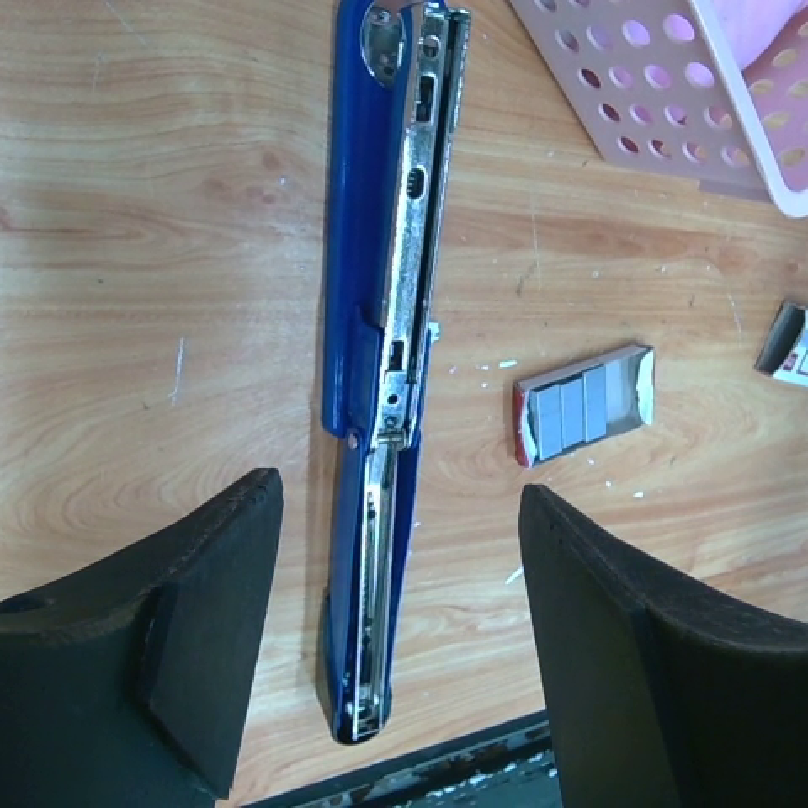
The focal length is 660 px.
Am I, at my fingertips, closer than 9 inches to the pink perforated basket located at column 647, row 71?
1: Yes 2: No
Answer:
1: Yes
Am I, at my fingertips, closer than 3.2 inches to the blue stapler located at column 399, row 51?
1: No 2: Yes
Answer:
1: No
